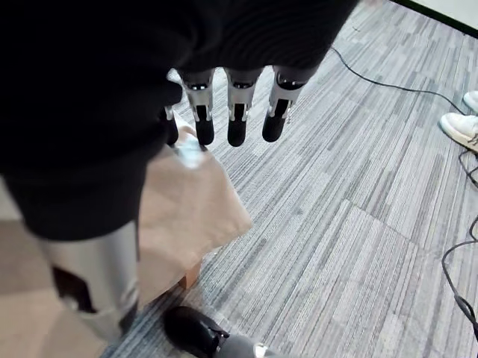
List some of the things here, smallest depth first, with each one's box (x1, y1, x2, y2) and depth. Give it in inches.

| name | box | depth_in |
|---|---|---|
| white sneaker | [439, 113, 478, 153] | 2.1 |
| beige cloth | [0, 113, 251, 358] | 27.4 |

